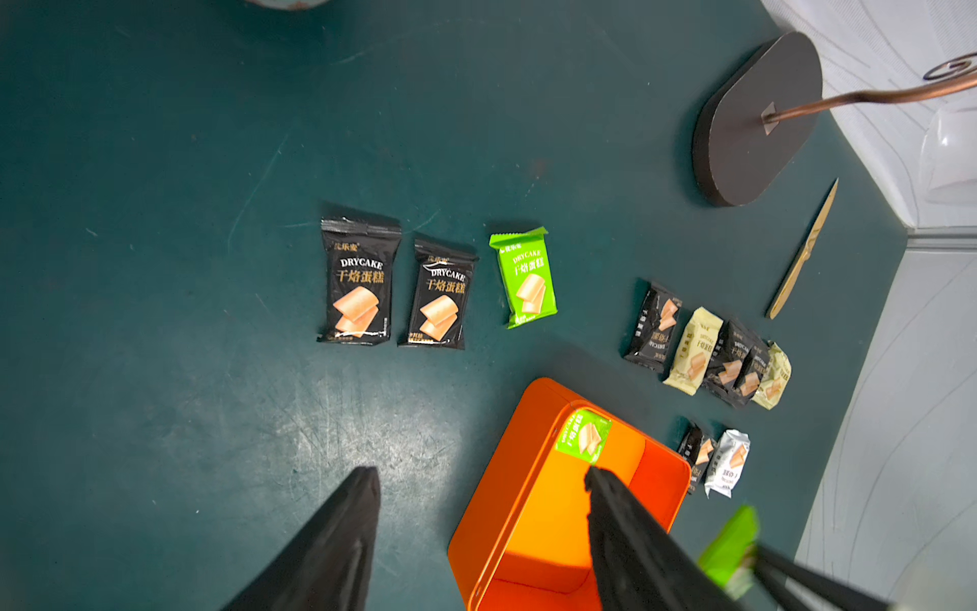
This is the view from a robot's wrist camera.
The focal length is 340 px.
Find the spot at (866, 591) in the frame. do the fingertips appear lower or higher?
higher
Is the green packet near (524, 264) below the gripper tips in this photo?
no
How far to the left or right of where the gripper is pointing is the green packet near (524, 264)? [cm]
right by 3.3 cm
